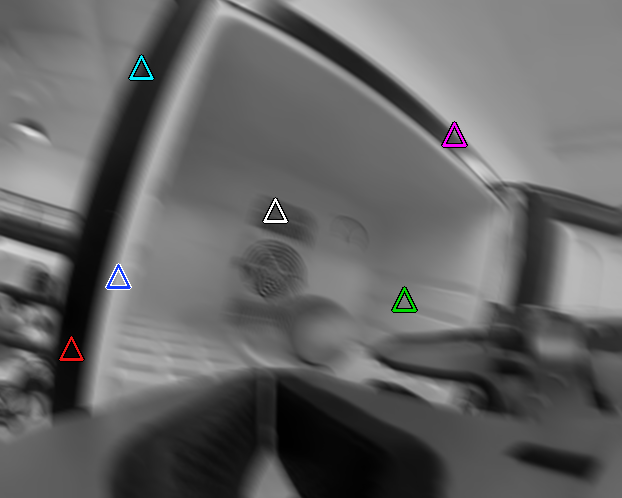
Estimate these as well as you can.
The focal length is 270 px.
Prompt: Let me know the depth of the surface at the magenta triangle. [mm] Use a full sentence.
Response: The depth of the surface at the magenta triangle is 252 mm.

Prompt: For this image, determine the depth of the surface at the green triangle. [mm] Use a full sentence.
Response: The distance from the camera to the surface at the green triangle is 407 mm.

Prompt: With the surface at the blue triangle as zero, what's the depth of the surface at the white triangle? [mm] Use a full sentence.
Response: The distance from the camera to the surface at the white triangle minus the distance to the surface at the blue triangle comes out to 273 mm.

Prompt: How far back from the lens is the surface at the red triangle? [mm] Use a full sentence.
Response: The picture puts the surface at the red triangle at a depth of 98 mm.

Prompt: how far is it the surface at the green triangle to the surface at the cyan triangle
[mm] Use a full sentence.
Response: The real-world distance between the surface at the green triangle and the surface at the cyan triangle is approximately 411 mm.

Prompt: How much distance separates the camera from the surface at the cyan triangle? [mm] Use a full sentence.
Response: The z-distance from the camera to the surface at the cyan triangle is 106 mm.

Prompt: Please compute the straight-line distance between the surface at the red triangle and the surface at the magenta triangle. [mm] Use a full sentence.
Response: The segment joining the surface at the red triangle and the surface at the magenta triangle has a length of 343 mm.

